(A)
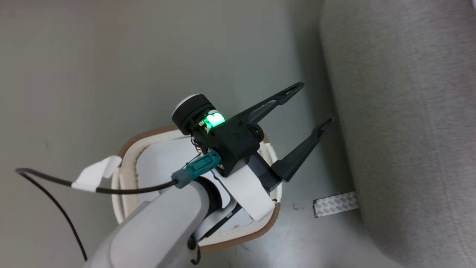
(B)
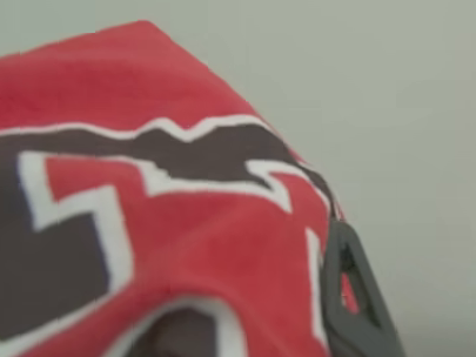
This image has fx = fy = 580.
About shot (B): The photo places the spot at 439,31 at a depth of 54.4 centimetres.
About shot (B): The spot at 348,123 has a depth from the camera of 55.4 centimetres.
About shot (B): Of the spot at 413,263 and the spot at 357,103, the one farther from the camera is the spot at 413,263.
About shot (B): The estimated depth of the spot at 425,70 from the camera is 56.0 centimetres.
